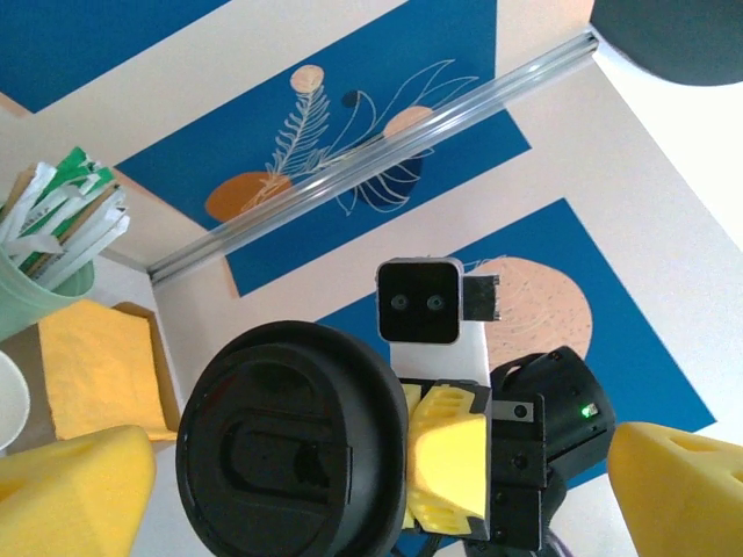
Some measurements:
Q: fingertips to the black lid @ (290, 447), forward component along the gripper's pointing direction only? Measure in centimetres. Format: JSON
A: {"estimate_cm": 2.8}
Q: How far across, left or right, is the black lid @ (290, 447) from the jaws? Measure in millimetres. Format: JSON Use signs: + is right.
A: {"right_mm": -25}
